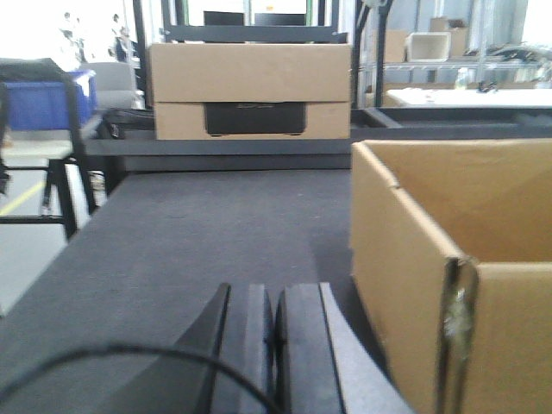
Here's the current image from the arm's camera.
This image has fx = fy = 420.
Q: Using depth, how far is the carton at pixel 448,260 from the spot at pixel 61,343? [centimetres] Roughly is fine.
A: ~42 cm
Q: distance camera the carton at pixel 448,260
[centimetres] Roughly is fine.
A: ~26 cm
Q: What's the camera's distance to the spot at pixel 61,343? [centimetres] Roughly is fine.
A: ~47 cm
Q: How far does the spot at pixel 191,136 lie from the point of view of this shot? [centimetres] Roughly is fine.
A: ~101 cm
Q: How far from the camera would you say the spot at pixel 138,354 is? [centimetres] Roughly is fine.
A: ~45 cm
Q: Which is the closer of the two, the spot at pixel 213,93 or the spot at pixel 460,401?
A: the spot at pixel 460,401
